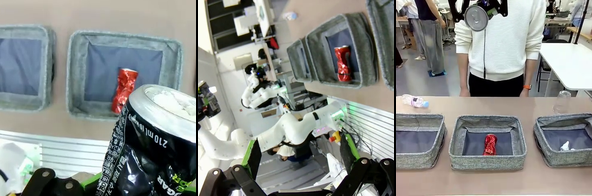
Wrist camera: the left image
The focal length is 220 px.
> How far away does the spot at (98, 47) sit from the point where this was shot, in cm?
Around 58.1 cm
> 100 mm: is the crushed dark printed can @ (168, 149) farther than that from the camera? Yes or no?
No
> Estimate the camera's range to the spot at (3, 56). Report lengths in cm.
Around 60.2 cm
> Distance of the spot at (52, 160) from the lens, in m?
Around 0.819 m
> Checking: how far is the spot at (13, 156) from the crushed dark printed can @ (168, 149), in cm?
Around 78.1 cm
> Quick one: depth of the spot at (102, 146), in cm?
Around 79.6 cm
